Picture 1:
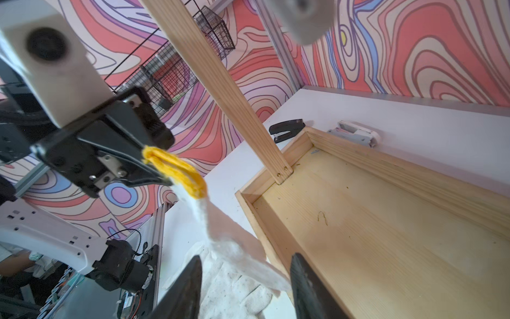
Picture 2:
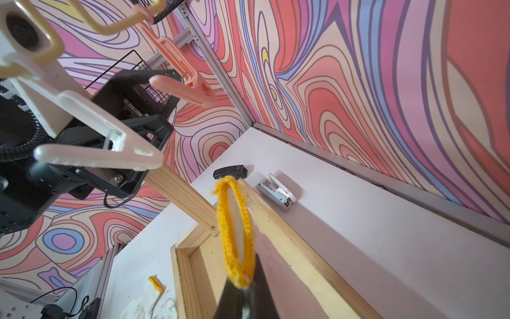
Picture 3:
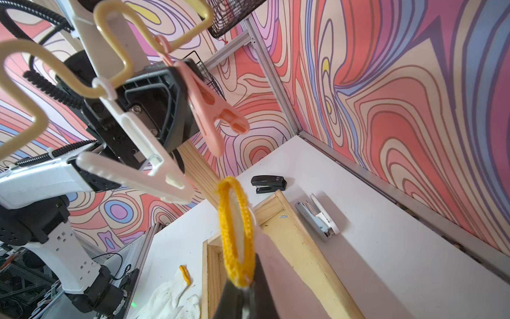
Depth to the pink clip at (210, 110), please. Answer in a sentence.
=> In camera coordinates, the pink clip at (210, 110) has a depth of 4.6 inches.
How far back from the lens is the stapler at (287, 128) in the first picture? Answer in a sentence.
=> The depth of the stapler at (287, 128) in the first picture is 21.3 inches.
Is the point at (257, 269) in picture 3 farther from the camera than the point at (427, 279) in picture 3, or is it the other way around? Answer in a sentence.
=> Between the point at (257, 269) in picture 3 and the point at (427, 279) in picture 3, the object deeper in the scene is the point at (427, 279) in picture 3.
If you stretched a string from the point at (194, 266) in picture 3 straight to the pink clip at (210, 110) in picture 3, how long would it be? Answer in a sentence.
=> The pink clip at (210, 110) in picture 3 lies at a distance from the point at (194, 266) in picture 3 of about 20.0 inches.
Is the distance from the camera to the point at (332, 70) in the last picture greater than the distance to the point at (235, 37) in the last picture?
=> No.
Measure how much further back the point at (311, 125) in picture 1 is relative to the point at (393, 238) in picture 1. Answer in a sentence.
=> Depth-wise, the point at (311, 125) in picture 1 exceeds the point at (393, 238) in picture 1 by 11.0 inches.
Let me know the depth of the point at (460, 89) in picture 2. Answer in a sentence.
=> The point at (460, 89) in picture 2 lies at roughly 7.7 inches from the camera.
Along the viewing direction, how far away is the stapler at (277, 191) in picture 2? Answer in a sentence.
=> From where the picture was taken, the stapler at (277, 191) in picture 2 is about 16.4 inches away.
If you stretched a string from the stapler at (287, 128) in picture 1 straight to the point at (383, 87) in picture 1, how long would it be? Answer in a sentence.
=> The point at (383, 87) in picture 1 lies at a distance from the stapler at (287, 128) in picture 1 of about 9.9 inches.
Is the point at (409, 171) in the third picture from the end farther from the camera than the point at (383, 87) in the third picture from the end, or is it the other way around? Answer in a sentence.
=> Of the point at (409, 171) in the third picture from the end and the point at (383, 87) in the third picture from the end, the more distant from the viewpoint is the point at (383, 87) in the third picture from the end.
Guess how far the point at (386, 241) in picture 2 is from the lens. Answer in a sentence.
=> Along the camera's viewing axis, the point at (386, 241) in picture 2 is 11.0 inches out.
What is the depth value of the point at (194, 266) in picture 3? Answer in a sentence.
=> The distance from the camera to the point at (194, 266) in picture 3 is 19.6 inches.
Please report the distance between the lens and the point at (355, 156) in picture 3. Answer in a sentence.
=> The range from the camera to the point at (355, 156) in picture 3 is 18.8 inches.
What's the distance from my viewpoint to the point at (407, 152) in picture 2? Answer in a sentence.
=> The point at (407, 152) in picture 2 sits 11.6 inches from the camera.
